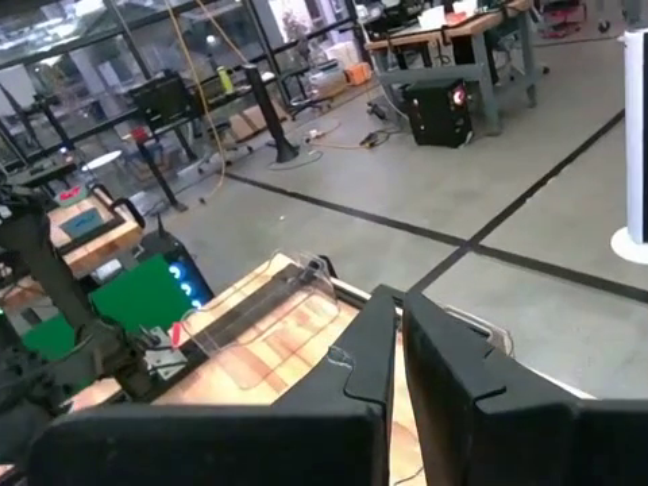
Q1. the camera and the surface at (334, 151) more than 7.9 ft apart? (Y/N)
A1. Y.

Q2. i need the depth for the surface at (512, 143)
A2. Somewhere near 10.2 ft.

Q3. I need to know if the surface at (459, 359) is closer than 0.1 ft to the camera. (Y/N)
A3. N.

Q4. What's nearer the camera in this picture, the surface at (150, 186) or the surface at (483, 259)?
A4. It's the surface at (483, 259).

Q5. Find the depth of the surface at (546, 242).
A5. About 6.8 ft from the camera.

